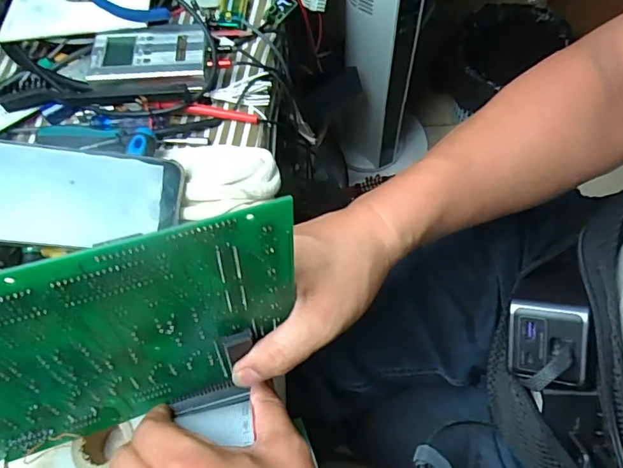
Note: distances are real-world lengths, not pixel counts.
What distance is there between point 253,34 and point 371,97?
46.4 centimetres

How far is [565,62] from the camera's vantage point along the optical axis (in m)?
0.325

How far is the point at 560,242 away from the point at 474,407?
0.535 feet

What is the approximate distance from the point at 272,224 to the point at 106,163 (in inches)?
8.23

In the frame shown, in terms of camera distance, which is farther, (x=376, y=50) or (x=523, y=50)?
(x=523, y=50)

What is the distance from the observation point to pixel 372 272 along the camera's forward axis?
0.279 m

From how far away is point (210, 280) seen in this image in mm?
224

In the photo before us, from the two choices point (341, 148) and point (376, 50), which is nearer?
point (376, 50)

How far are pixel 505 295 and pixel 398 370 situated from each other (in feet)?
0.373

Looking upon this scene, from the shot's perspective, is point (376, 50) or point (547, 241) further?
point (376, 50)

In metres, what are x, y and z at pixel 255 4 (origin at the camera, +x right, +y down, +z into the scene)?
(-0.059, -0.238, 0.494)

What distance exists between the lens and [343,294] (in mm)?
269

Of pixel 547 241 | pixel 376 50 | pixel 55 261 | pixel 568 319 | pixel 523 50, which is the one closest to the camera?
pixel 55 261

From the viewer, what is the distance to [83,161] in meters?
0.358

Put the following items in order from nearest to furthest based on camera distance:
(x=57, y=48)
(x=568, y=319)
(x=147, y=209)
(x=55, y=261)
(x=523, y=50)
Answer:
(x=55, y=261) → (x=568, y=319) → (x=147, y=209) → (x=57, y=48) → (x=523, y=50)

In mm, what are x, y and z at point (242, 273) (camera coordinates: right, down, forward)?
(-33, 19, 230)

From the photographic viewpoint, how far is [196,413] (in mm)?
284

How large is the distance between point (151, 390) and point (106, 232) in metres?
0.133

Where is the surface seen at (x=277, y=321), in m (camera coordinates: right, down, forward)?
(-0.020, 0.051, 0.275)

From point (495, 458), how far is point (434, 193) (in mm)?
245

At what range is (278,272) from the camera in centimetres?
24.0

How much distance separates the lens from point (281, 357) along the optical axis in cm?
26.5

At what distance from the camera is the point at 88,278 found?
0.194 meters
